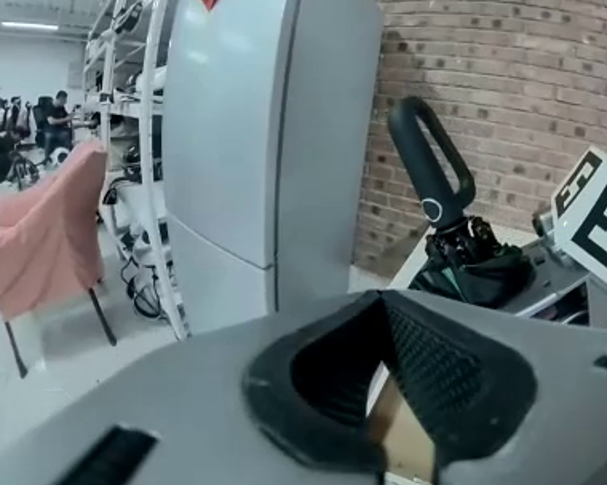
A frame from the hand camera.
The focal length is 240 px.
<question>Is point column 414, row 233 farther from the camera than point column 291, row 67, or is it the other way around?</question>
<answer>Point column 414, row 233, by depth.</answer>
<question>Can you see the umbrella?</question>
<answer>yes</answer>
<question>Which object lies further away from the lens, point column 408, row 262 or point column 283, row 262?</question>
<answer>The farther one is point column 283, row 262.</answer>
